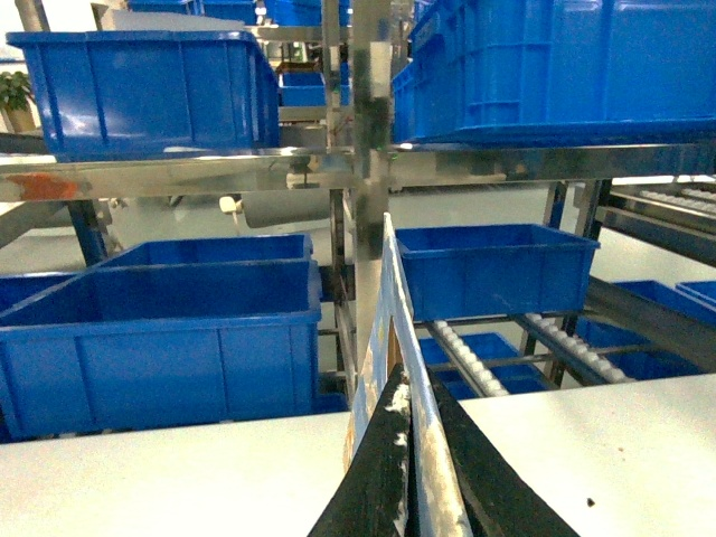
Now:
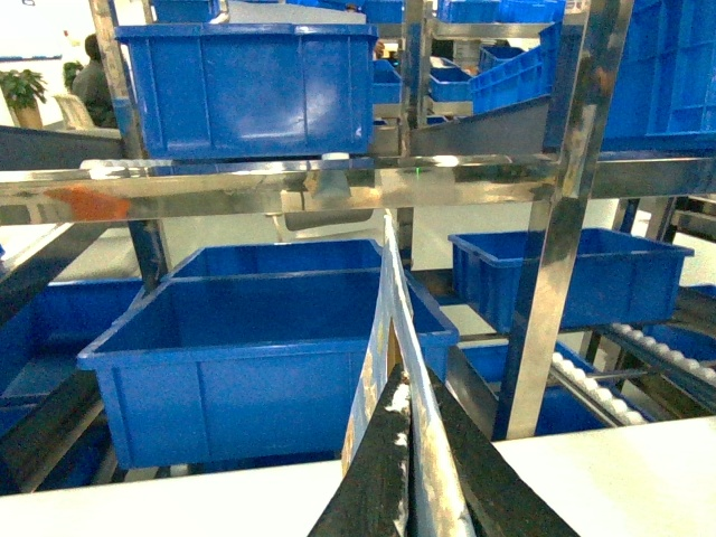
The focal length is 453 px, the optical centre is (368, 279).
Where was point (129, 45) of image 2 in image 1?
[23, 49]
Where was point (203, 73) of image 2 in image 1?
[92, 75]
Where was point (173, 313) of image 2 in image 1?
[95, 299]
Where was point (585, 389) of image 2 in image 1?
[471, 372]
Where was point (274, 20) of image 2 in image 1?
[154, 28]
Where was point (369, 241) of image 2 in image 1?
[304, 236]
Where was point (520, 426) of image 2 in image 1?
hidden
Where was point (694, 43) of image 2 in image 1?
[476, 48]
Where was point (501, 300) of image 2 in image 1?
[415, 289]
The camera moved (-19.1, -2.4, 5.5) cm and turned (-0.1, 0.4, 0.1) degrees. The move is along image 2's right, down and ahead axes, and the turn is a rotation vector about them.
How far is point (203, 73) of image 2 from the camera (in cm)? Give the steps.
Same point in image 1: (92, 75)
Lens distortion: small
With the camera's turn undone = (92, 75) rotated by (0.1, -0.4, -0.1) degrees = (87, 74)
Shift in x = 87 - 203 = -116 px
Pixels from centre = 87 - 368 = -281 px
Depth = (focal length × move right - pixels from centre × move ahead) / shift = (453 × (-19.1) - (-281) × 5.5) / (-116) = (-8652.3 - (-1545.5)) / (-116) = -7106.8 / (-116) = 61.3 cm
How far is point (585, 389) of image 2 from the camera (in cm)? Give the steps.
Same point in image 1: (471, 372)
Lens distortion: small
With the camera's turn undone = (471, 372) rotated by (0.1, -0.4, -0.1) degrees = (468, 371)
Shift in x = 468 - 585 = -117 px
Pixels from centre = 468 - 368 = 100 px
Depth = (focal length × move right - pixels from centre × move ahead) / shift = (453 × (-19.1) - 100 × 5.5) / (-117) = (-8652.3 - 550) / (-117) = -9202.3 / (-117) = 78.7 cm
